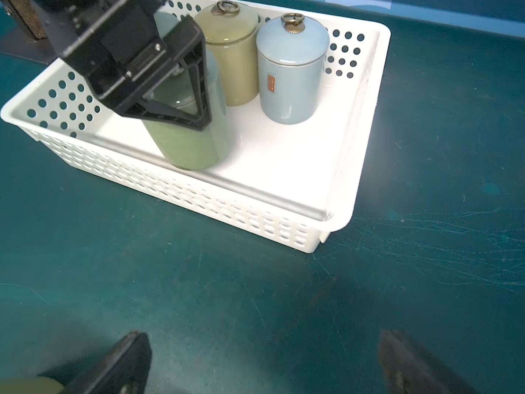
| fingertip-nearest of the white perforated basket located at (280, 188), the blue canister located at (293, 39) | white perforated basket |
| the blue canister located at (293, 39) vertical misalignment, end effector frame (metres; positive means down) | -0.12 |
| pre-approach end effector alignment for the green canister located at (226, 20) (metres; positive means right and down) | -0.04, -0.14 |
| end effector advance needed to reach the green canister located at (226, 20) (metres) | 0.28 |
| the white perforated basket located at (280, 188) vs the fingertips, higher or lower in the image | higher |
